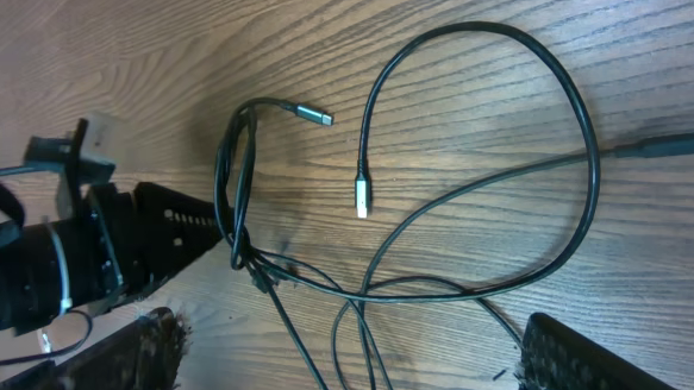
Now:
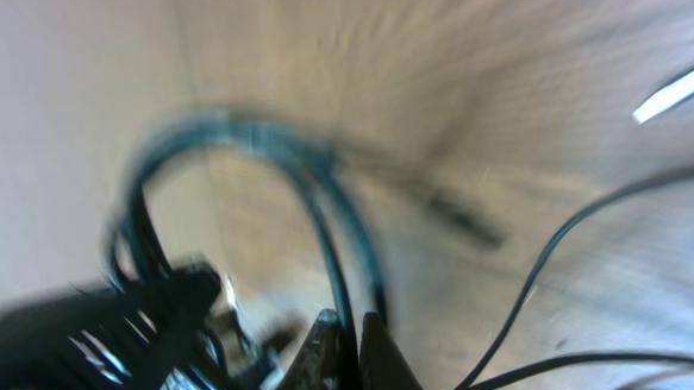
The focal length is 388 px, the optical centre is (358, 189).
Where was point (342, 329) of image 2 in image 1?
on the gripper
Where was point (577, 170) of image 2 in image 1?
[281, 156]
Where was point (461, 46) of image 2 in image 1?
[205, 75]
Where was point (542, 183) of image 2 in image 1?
[266, 169]
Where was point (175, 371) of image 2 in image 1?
moved
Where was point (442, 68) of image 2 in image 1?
[196, 91]
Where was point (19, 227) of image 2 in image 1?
out of view
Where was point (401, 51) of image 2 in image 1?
[168, 79]
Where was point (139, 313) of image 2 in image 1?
moved
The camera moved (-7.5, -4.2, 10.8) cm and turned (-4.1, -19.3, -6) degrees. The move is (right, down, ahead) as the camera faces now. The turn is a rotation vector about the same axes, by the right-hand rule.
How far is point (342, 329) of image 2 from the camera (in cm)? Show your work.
Match in image 1: it moves with the camera, so can't triangulate
Depth: about 8.2 cm
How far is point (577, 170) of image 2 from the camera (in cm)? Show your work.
Match in image 1: (281, 156)
Lens distortion: small
Without the rotation = (281, 156) rotated by (4.1, 19.3, 6) degrees = (418, 127)
Shift in x = 418 - 577 = -159 px
Pixels from centre = 418 - 358 = 60 px
Depth = (focal length * move right - pixels from centre * move ahead) / shift = (388 * (-7.5) - 60 * 10.8) / (-159) = (-2910 - 648) / (-159) = -3558 / (-159) = 22.4 cm
